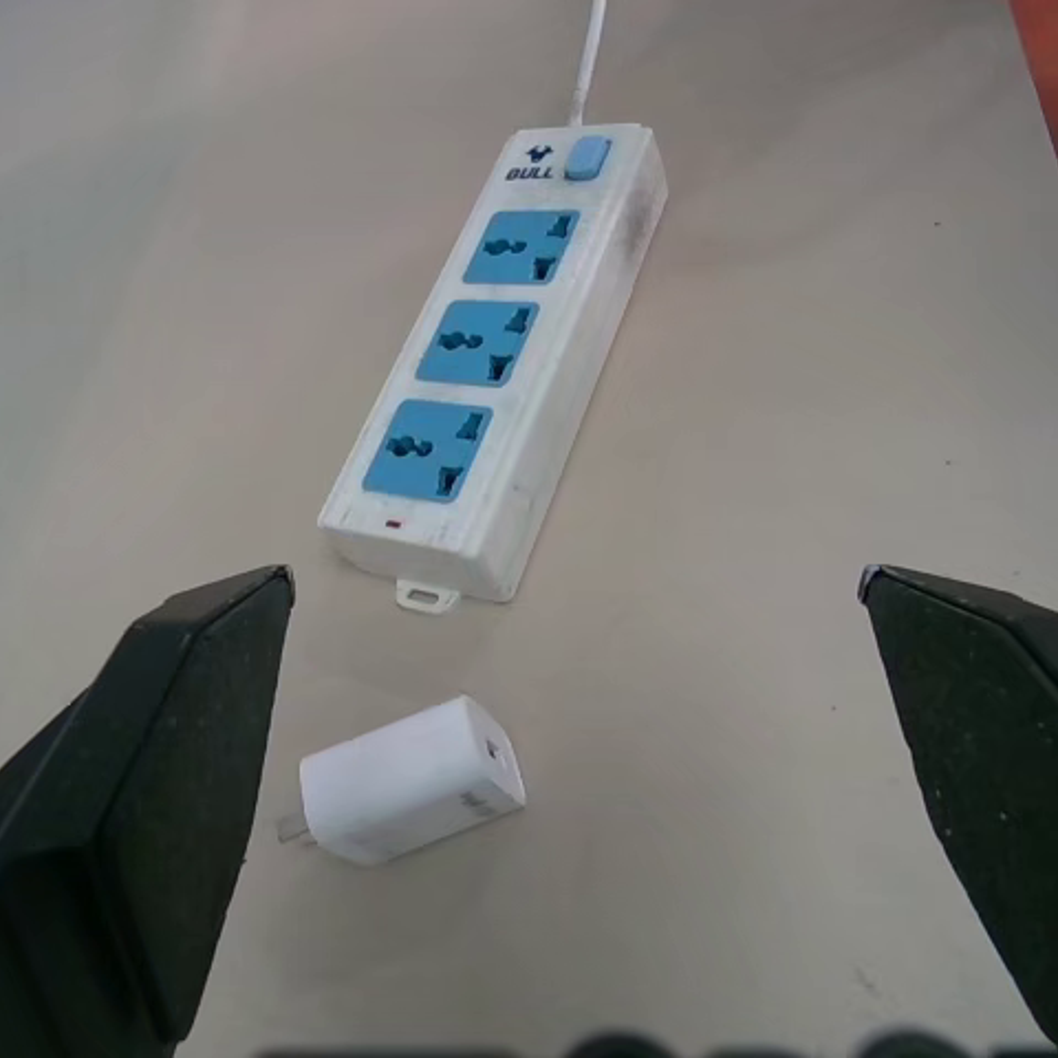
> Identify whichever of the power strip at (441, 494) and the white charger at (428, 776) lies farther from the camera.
the power strip
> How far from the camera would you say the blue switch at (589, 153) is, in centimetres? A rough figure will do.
about 28 centimetres
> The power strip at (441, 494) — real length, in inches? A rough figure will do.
about 7 inches
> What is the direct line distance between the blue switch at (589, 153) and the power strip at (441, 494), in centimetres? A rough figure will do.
about 13 centimetres
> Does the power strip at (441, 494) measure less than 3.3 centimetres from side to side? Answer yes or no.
no
